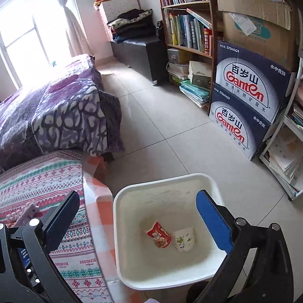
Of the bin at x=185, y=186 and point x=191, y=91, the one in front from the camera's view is the bin at x=185, y=186.
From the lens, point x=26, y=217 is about 24.1cm away.
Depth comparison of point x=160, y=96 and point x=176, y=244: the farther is point x=160, y=96.
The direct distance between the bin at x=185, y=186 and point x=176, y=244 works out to 22.9cm.
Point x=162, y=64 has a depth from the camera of 97.0cm.
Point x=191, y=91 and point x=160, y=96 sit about 28.5cm from each other.
